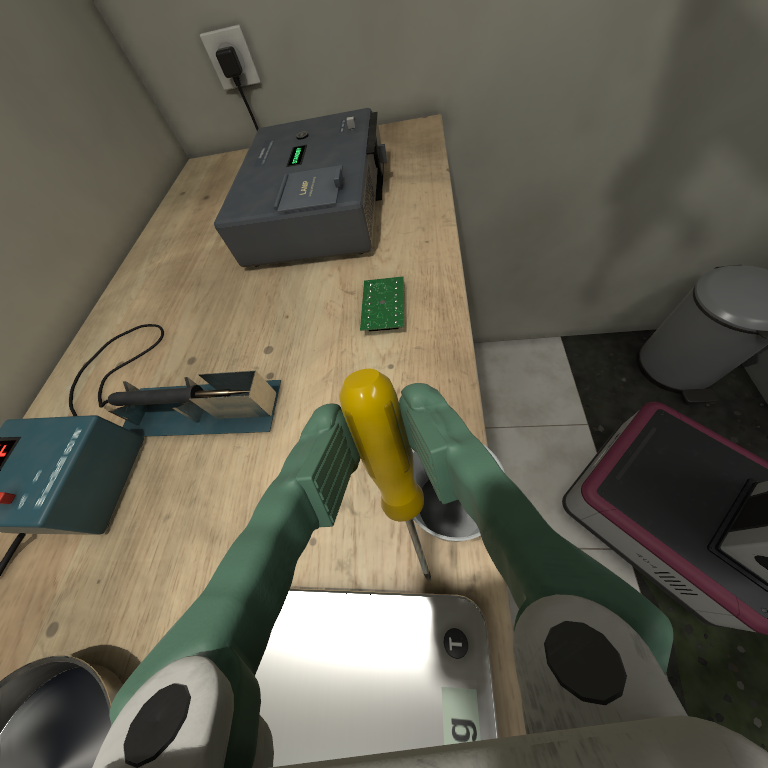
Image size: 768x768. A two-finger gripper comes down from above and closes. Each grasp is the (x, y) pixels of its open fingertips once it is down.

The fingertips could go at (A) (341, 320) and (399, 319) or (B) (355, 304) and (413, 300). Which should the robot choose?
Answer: B

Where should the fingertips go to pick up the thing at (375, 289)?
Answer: [[356, 311], [412, 306]]

